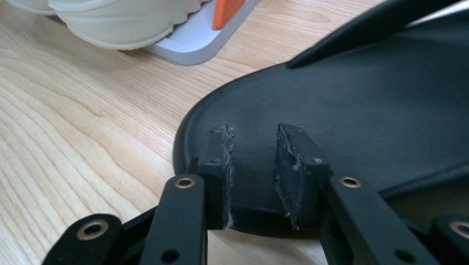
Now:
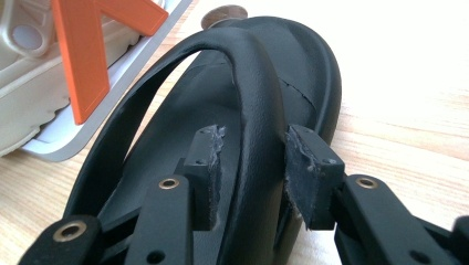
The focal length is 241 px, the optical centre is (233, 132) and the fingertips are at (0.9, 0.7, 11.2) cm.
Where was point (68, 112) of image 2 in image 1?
[199, 17]
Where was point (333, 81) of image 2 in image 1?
out of view
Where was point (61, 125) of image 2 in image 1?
[194, 28]
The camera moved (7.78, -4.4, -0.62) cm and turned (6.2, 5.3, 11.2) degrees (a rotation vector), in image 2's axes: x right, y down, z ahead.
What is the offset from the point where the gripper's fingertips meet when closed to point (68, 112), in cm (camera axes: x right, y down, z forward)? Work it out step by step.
Match in image 1: (199, 17)
Lens distortion: small
Without the rotation = (199, 17) rotated by (-6.2, -5.3, -11.2) degrees = (159, 56)
Disparity in x = 159 - 68 = 91 px
Pixels from centre = 159 - 233 = -74 px
Depth = (focal length · move right - pixels from centre · move ahead) / disparity = (241 · 7.78 - (-74) · (-0.62)) / 91 = (1874.98 - 45.88) / 91 = 1829.1 / 91 = 20.1 cm
Right of the camera ≈ -14.0 cm
Down from the camera ≈ -1.7 cm
From the fingertips = (right, down, depth) - fingertips = (-14.0, -1.7, 20.1) - (0.9, 0.7, 11.2) = (-14.9, -2.4, 8.9) cm
Between the fingers? no
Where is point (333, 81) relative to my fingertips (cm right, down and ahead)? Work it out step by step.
Match in image 1: out of view, so can't triangulate
Estimated depth ≈ 13.9 cm
Right of the camera = (x - centre x) · depth / focal length = (333 - 233) · 13.9 / 241 = 5.8 cm
Down from the camera = (y - centre y) · depth / focal length = (81 - 132) · 13.9 / 241 = -2.9 cm
From the fingertips = (right, down, depth) - fingertips = (5.8, -2.9, 13.9) - (0.9, 0.7, 11.2) = (4.9, -3.6, 2.7) cm
Between the fingers? no
